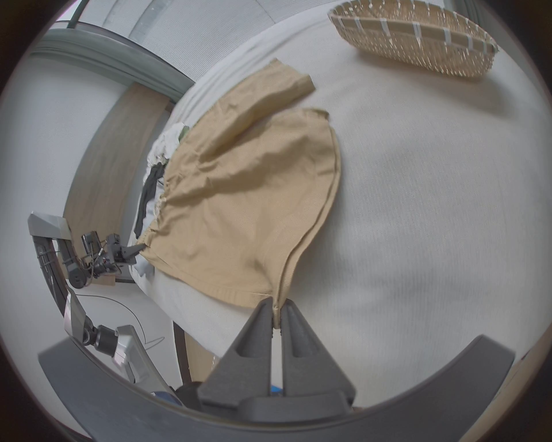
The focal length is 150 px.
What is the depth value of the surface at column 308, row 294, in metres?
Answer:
Maybe 0.129 metres.
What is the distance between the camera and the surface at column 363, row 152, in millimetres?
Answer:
That's 121 millimetres.
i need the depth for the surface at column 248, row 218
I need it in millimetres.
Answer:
I'd say 177 millimetres.
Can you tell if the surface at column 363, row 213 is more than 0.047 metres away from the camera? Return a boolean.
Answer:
True
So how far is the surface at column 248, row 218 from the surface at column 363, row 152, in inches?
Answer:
The distance is about 5.6 inches.
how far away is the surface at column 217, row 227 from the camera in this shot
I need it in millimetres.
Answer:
Estimated at 206 millimetres.
